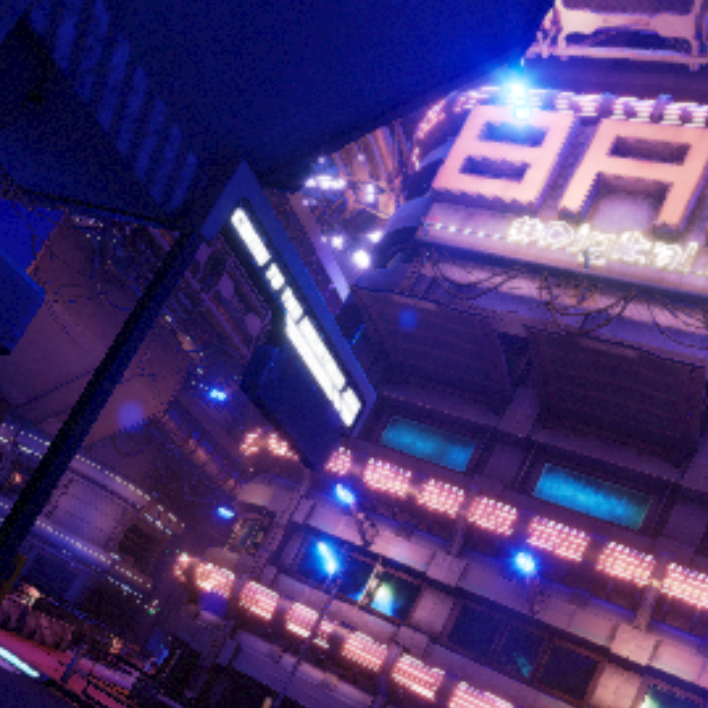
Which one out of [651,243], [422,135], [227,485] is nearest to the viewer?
[651,243]

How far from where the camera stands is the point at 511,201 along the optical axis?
86.8 feet

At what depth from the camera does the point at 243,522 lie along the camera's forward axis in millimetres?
27902

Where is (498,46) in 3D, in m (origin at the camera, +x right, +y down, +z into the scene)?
(1.69, -3.60, 11.17)

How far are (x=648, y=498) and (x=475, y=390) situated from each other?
5577mm

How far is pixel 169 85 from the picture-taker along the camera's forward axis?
10110mm

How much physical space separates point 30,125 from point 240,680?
17.2 m

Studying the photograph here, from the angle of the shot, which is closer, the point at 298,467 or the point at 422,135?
the point at 298,467

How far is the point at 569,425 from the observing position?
23.5 m

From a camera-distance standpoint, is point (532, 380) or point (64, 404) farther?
point (64, 404)

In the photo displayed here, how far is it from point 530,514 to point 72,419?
15.8 meters

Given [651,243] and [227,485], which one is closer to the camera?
[651,243]

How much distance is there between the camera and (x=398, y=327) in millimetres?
24152

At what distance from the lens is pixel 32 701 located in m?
16.3

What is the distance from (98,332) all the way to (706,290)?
70.7 ft

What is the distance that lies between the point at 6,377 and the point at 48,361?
1853mm

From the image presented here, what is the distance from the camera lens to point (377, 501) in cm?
2428

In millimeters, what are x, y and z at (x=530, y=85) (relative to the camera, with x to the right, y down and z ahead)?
(6283, -9493, 33732)

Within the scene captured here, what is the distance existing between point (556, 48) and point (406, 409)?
40.3ft

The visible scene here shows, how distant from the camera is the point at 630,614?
20.6 metres

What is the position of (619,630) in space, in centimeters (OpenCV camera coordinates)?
(645, 682, 2032)

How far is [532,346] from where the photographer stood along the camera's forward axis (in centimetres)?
2119

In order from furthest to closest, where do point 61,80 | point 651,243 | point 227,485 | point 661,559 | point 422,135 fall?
point 227,485 → point 422,135 → point 651,243 → point 661,559 → point 61,80
